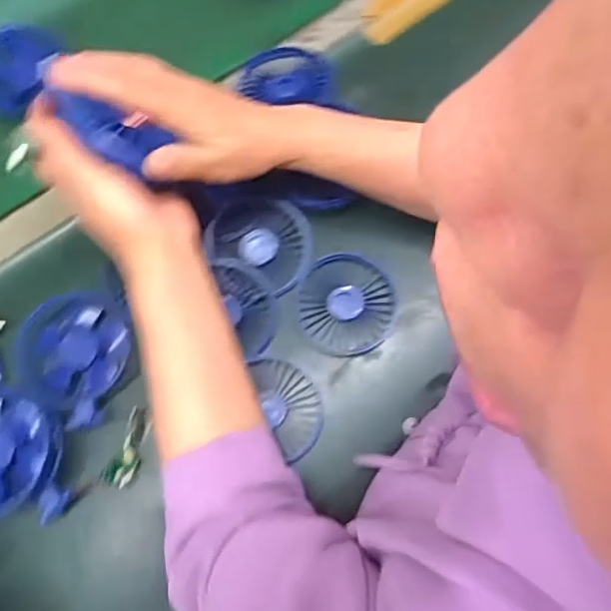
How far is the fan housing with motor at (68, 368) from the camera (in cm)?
46.3
